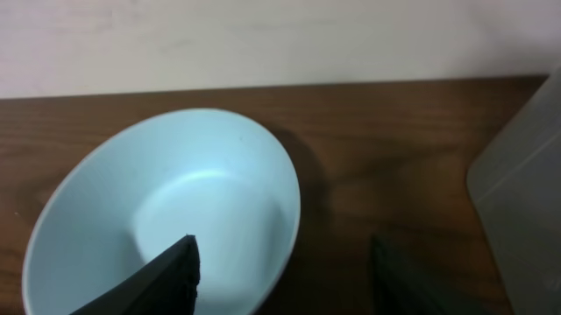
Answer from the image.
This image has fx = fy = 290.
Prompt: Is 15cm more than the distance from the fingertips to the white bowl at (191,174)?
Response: Yes.

